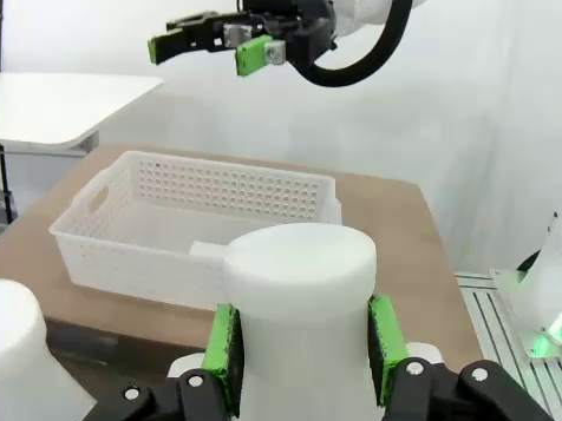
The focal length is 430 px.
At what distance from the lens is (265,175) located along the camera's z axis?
21.85 inches

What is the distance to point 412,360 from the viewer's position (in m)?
0.11

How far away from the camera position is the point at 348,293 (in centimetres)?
12.2

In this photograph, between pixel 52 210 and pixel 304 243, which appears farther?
pixel 52 210

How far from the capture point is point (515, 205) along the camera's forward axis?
161.8cm

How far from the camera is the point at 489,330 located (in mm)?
676

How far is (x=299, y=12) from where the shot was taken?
35.7cm

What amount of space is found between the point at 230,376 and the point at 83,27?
1569 mm

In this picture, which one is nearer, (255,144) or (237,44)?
(237,44)

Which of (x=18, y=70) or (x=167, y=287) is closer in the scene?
(x=167, y=287)

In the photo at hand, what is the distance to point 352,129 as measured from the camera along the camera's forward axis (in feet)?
4.86

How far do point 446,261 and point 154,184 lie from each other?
41.5 cm

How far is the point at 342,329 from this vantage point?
12.6cm

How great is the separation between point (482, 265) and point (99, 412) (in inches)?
75.49

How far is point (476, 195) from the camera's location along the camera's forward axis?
160.9cm

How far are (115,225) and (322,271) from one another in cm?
47.1

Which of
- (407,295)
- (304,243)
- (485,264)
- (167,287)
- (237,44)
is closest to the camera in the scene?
(304,243)

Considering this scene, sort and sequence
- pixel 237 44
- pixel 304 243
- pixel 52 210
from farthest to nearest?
pixel 52 210 > pixel 237 44 > pixel 304 243

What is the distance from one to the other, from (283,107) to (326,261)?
1.36 metres

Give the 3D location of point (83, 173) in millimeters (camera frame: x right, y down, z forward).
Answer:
(-324, -59, 649)

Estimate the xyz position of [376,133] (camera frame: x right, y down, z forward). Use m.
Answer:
(0.340, -0.275, 1.492)

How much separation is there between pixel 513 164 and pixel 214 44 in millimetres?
1536

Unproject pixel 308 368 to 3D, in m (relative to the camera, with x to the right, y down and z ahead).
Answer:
(0.009, 0.050, 0.129)
